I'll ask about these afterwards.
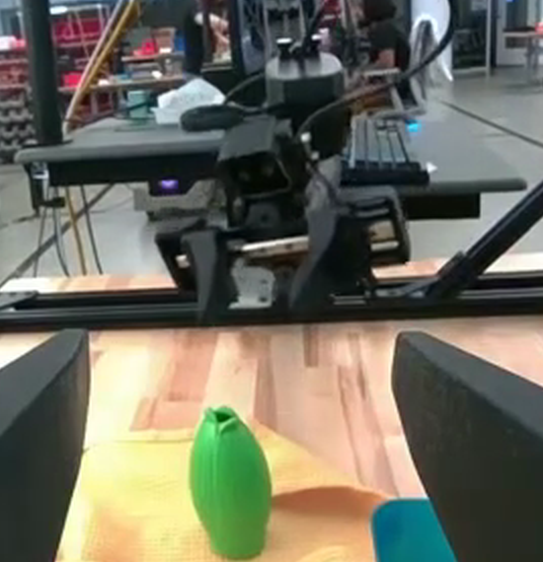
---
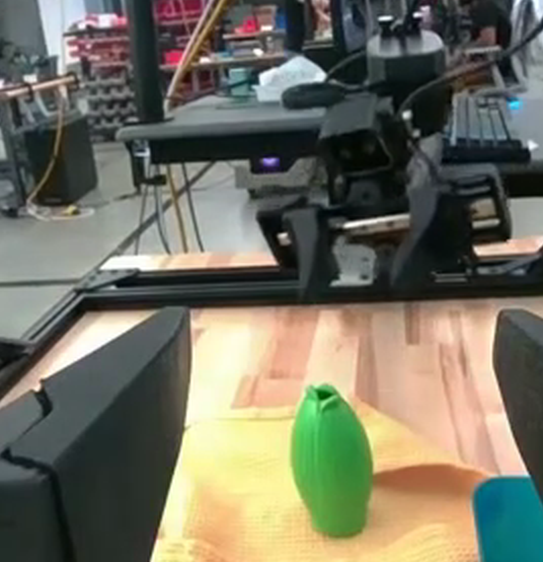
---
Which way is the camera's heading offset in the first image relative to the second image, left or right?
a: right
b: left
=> a
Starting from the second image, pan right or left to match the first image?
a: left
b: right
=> b
